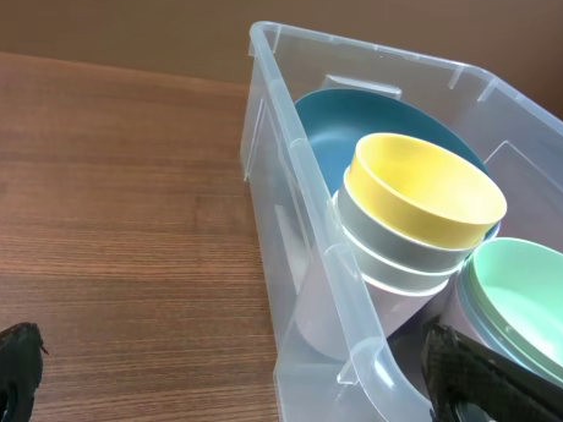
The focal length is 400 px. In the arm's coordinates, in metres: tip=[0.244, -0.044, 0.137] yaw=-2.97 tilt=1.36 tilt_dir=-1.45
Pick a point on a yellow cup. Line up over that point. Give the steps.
Yellow cup: at (420, 188)
Spot straight below the gripper: below the image
Error right in the image ≈ 0.116 m
Error up in the image ≈ 0.129 m
Image right, in the arm's axes = (cos(yaw), sin(yaw)) = (cos(-2.97), sin(-2.97)) = (-0.985, -0.171)
Image up, in the arm's axes = (-sin(yaw), cos(yaw)) = (0.171, -0.985)
Move = error right × image right + error up × image up = 0.116 × (-0.985, -0.171) + 0.129 × (0.171, -0.985) = (-0.092, -0.147) m
Target = tip + move = (0.244, -0.044) + (-0.092, -0.147) = (0.152, -0.191) m
Distance to move = √((-0.092)² + (-0.147)²) = 0.173 m
Lined up already (within 0.02 m)? 0.173 ≥ 0.02, so no
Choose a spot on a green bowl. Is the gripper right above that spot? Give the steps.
Green bowl: at (553, 306)
Spot straight below the gripper: below the image
Error right in the image ≈ 0.262 m
Error up in the image ≈ 0.125 m
Image right, in the arm's axes = (cos(yaw), sin(yaw)) = (cos(-2.97), sin(-2.97)) = (-0.985, -0.171)
Image up, in the arm's axes = (-sin(yaw), cos(yaw)) = (0.171, -0.985)
Move = error right × image right + error up × image up = 0.262 × (-0.985, -0.171) + 0.125 × (0.171, -0.985) = (-0.237, -0.168) m
Target = tip + move = (0.244, -0.044) + (-0.237, -0.168) = (0.007, -0.212) m
Distance to move = √((-0.237)² + (-0.168)²) = 0.291 m
Lined up (within 0.02 m)? 0.291 ≥ 0.02, so no
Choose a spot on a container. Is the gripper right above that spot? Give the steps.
Container: at (556, 175)
Spot straight below the gripper: below the image
Error right in the image ≈ 0.294 m
Error up in the image ≈ 0.226 m
Image right, in the arm's axes = (cos(yaw), sin(yaw)) = (cos(-2.97), sin(-2.97)) = (-0.985, -0.171)
Image up, in the arm's axes = (-sin(yaw), cos(yaw)) = (0.171, -0.985)
Move = error right × image right + error up × image up = 0.294 × (-0.985, -0.171) + 0.226 × (0.171, -0.985) = (-0.251, -0.273) m
Target = tip + move = (0.244, -0.044) + (-0.251, -0.273) = (-0.007, -0.317) m
Distance to move = √((-0.251)² + (-0.273)²) = 0.371 m
Lined up (within 0.02 m)? 0.371 ≥ 0.02, so no
